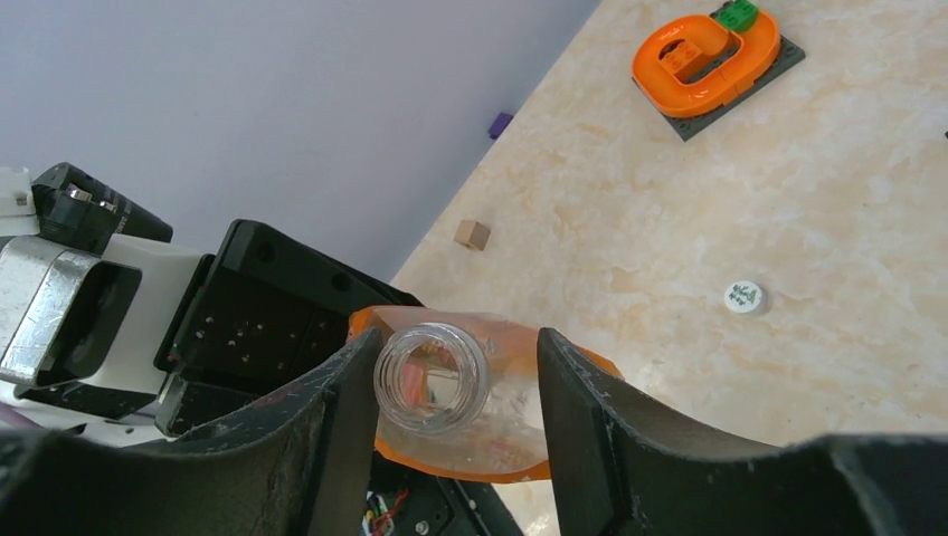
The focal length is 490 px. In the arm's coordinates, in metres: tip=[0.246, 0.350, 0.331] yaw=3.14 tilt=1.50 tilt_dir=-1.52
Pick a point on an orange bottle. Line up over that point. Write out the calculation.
Orange bottle: pixel (455, 367)
Spot straight below the gripper: (730, 493)
Offset right in the image ≈ 0.001 m
Offset up in the image ≈ -0.012 m, ignoring height (the point only appears above the landing spot because of the viewpoint)
Image right, in the arm's axes = (cos(yaw), sin(yaw)) = (cos(3.14), sin(3.14)) = (-1.000, 0.002)
Image up, in the arm's axes = (-sin(yaw), cos(yaw)) = (-0.002, -1.000)
Move = offset right × image right + offset up × image up = 0.001 × (-1.000, 0.002) + (-0.012) × (-0.002, -1.000) = (-0.001, 0.012) m
Goal = tip + move = (0.246, 0.350) + (-0.001, 0.012) = (0.245, 0.362) m
Length of the move = √((-0.001)² + 0.012²) = 0.012 m
Lined up to begin with (within 0.02 m)? 0.012 < 0.02, so yes
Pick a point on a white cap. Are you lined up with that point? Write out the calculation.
White cap: pixel (745, 296)
Spot straight below the gripper: (730, 493)
Offset right in the image ≈ 0.057 m
Offset up in the image ≈ 0.143 m
Image right, in the arm's axes = (cos(yaw), sin(yaw)) = (cos(3.14), sin(3.14)) = (-1.000, 0.002)
Image up, in the arm's axes = (-sin(yaw), cos(yaw)) = (-0.002, -1.000)
Move = offset right × image right + offset up × image up = 0.057 × (-1.000, 0.002) + 0.143 × (-0.002, -1.000) = (-0.057, -0.143) m
Goal = tip + move = (0.246, 0.350) + (-0.057, -0.143) = (0.189, 0.207) m
Length of the move = √((-0.057)² + (-0.143)²) = 0.154 m
Lined up (within 0.02 m)? 0.154 ≥ 0.02, so no
